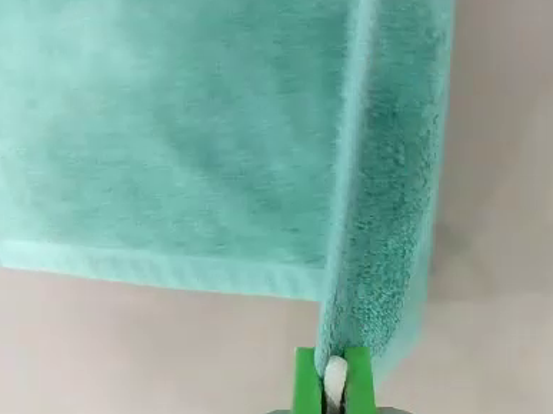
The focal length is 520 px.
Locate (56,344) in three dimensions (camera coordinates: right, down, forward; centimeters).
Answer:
(-14.2, 8.5, 30.3)

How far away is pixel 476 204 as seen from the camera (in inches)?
8.01

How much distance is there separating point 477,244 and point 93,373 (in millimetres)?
238

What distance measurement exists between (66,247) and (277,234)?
0.407 feet

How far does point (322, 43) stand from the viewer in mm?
200

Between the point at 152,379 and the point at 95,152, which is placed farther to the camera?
the point at 152,379

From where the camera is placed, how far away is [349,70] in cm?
20.0

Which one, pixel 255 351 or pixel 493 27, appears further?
pixel 255 351

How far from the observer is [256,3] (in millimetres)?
203

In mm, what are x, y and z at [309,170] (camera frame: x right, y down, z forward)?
(14, -15, 219)

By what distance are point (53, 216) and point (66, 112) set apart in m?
0.059

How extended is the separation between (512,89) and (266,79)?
0.326 ft

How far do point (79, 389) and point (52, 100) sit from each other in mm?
184

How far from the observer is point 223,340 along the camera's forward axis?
262mm

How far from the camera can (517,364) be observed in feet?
0.721

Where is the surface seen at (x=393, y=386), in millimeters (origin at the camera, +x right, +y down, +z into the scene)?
(57, 89, 243)

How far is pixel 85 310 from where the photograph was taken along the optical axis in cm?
28.4

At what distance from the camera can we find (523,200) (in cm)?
19.7

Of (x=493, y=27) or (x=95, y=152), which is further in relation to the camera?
(x=95, y=152)

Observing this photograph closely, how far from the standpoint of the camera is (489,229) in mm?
205

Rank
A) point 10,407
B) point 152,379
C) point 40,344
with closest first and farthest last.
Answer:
point 152,379 → point 40,344 → point 10,407

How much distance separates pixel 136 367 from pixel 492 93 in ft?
0.781

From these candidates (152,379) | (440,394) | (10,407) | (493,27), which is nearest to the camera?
(493,27)
